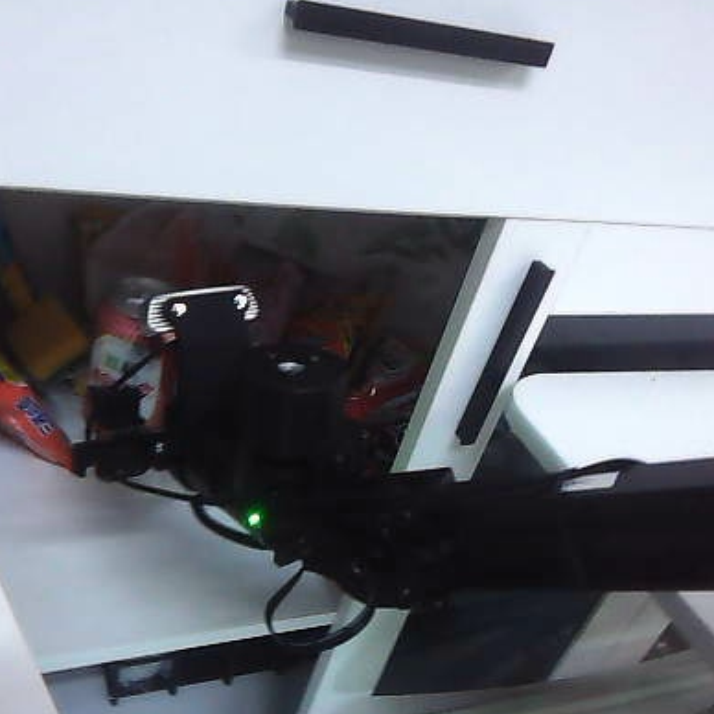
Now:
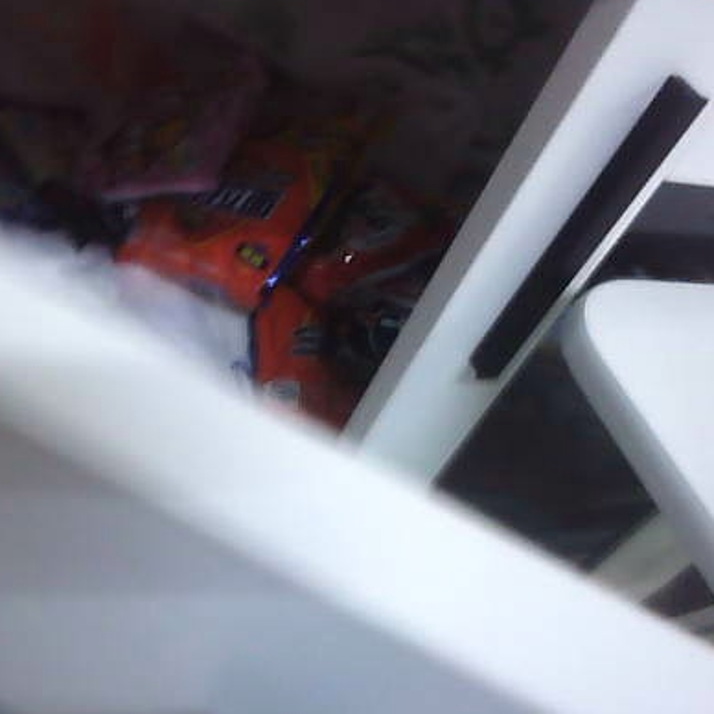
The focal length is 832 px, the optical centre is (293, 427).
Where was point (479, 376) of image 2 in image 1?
[463, 443]
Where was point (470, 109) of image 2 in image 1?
[450, 280]
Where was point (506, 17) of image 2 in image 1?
hidden
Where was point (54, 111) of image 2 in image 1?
hidden
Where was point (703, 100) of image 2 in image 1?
[552, 271]
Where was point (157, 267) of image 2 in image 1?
hidden
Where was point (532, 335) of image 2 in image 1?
[490, 415]
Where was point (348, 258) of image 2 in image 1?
[373, 391]
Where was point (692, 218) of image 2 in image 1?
[576, 334]
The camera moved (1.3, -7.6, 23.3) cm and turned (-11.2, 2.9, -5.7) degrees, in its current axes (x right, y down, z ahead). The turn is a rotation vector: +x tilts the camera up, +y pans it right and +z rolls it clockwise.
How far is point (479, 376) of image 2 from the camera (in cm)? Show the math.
Same point in image 1: (463, 443)
Lens distortion: small
With the camera's turn undone = (463, 443) rotated by (11.2, -2.9, 5.7) degrees = (427, 295)
Parallax in y = 295 - 376 = -81 px
Pixels from centre = 295 - 427 = -132 px
Depth = (focal length * move down - pixels from centre * move ahead) / parallax = (832 * (-7.6) - (-132) * 23.3) / (-81) = (-6323.2 - (-3075.6)) / (-81) = -3247.6 / (-81) = 40.1 cm
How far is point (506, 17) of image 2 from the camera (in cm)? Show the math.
Same point in image 1: hidden, so can't triangulate
Depth by eye: about 69.2 cm
